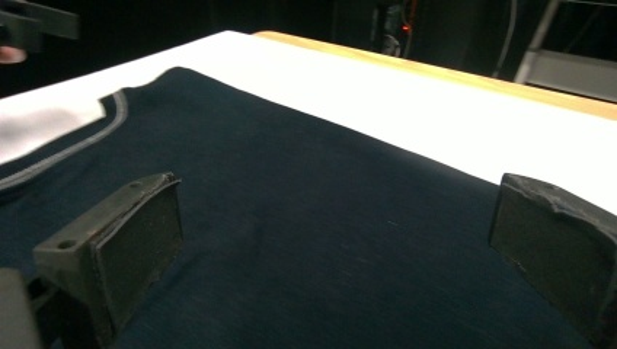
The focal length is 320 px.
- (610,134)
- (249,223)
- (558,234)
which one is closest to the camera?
(558,234)

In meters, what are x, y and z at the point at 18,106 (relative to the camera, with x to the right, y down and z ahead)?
(-0.344, -0.080, 0.373)

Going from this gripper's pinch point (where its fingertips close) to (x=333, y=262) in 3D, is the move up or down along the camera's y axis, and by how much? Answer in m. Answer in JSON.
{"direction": "down", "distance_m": 0.046}

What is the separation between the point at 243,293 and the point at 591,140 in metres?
0.336

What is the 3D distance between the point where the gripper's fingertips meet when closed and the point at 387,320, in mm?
89

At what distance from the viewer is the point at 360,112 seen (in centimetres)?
34.2

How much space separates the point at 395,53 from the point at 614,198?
5.850 feet

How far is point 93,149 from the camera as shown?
0.286m

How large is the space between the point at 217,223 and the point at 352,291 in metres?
0.099

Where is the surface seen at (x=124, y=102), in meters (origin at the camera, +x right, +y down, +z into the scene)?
(-0.195, -0.076, 0.335)

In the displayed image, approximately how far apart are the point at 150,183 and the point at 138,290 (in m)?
0.026

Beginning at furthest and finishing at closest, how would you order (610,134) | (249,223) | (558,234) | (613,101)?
(613,101)
(610,134)
(249,223)
(558,234)

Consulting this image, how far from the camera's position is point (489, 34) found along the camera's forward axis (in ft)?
4.648

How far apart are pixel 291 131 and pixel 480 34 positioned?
148.8cm

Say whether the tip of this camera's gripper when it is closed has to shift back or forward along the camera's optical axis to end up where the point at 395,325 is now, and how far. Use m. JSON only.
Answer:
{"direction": "forward", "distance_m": 0.046}

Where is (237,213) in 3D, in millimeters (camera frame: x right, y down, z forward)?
(-49, 27, 221)

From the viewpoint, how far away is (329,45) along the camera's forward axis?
586 millimetres

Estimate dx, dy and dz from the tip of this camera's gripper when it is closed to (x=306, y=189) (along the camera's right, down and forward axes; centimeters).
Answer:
(-1.0, 0.5, 12.4)

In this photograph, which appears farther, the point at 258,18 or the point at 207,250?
the point at 258,18

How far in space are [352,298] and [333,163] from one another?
0.378 feet

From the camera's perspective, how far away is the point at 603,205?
227 mm

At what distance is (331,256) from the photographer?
19.1 cm

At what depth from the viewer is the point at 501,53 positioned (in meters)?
1.422

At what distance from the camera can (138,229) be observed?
7.3 centimetres

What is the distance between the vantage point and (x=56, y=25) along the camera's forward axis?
0.270 meters

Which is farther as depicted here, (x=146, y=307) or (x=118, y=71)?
(x=118, y=71)
